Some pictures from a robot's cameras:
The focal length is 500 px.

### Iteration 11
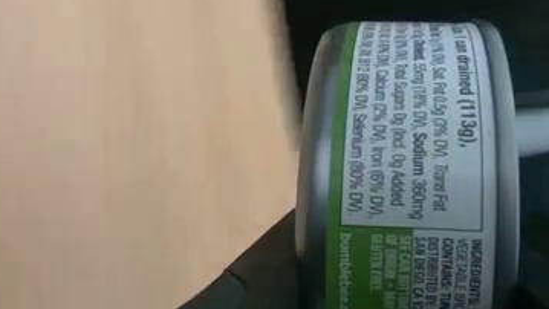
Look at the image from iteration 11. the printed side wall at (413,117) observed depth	7.6cm
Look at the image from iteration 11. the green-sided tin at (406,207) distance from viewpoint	7.1cm

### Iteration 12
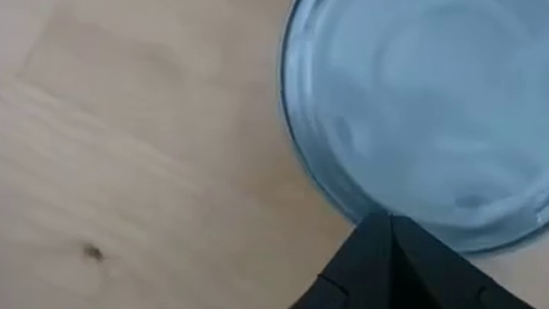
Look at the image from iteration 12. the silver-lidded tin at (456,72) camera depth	11.9cm
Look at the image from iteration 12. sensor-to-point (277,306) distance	14.8cm
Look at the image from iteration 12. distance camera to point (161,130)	15.0cm
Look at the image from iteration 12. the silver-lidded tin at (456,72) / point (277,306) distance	8.4cm
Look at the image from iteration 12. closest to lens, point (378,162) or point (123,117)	point (378,162)
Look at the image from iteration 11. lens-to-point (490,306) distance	7.0cm
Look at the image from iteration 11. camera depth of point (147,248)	20.2cm
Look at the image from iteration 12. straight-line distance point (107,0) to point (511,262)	14.4cm
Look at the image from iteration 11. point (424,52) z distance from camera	8.3cm
